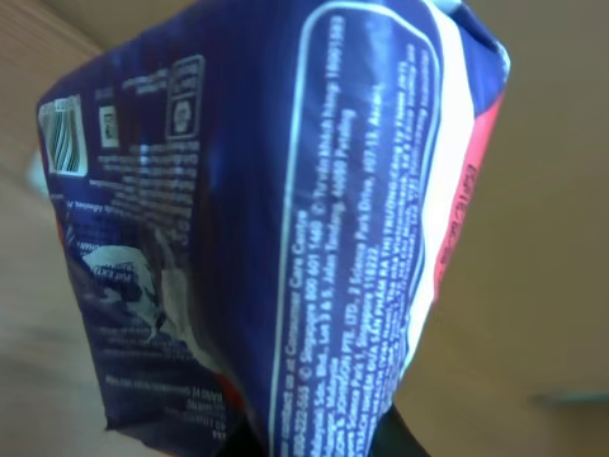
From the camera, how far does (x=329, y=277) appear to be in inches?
2.28

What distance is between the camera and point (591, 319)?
0.524 m

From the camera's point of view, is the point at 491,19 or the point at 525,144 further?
the point at 525,144

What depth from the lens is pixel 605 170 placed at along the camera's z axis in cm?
36.3

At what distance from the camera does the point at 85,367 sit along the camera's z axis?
33.1 cm

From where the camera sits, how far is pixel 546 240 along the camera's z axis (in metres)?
0.450

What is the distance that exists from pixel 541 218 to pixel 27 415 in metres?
0.492

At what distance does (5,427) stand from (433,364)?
46.2cm

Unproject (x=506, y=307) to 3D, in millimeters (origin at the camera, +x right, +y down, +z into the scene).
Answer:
(284, 111, 565)

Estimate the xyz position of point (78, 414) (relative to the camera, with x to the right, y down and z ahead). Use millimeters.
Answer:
(-173, 142, 319)

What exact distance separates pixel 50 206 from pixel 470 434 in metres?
0.562

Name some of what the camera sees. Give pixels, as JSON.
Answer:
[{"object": "snack packet", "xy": [246, 229]}, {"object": "barcode", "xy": [62, 133]}]

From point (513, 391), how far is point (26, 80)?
74.2cm

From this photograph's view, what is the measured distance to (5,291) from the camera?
1.049 ft

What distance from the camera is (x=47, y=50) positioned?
0.401m

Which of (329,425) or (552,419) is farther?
(552,419)

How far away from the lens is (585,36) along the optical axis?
0.947 feet

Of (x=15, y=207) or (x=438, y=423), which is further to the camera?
(x=438, y=423)
